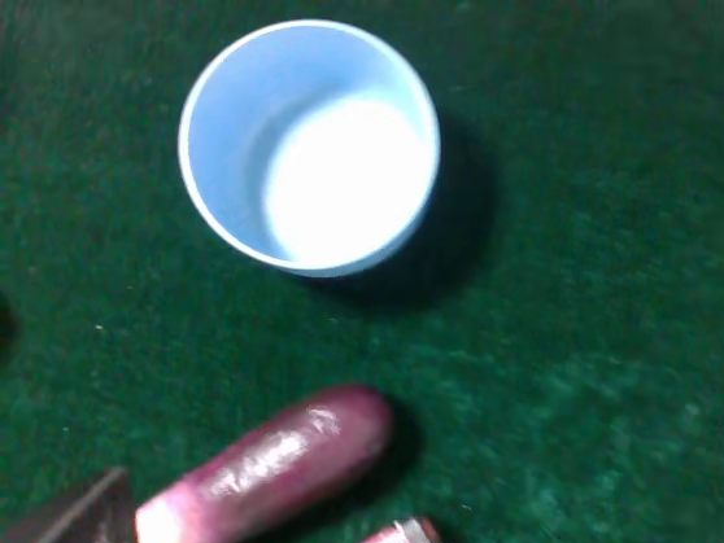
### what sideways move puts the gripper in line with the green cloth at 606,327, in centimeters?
Right 9.2 cm

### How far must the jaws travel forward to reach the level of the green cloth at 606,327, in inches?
10.1 in

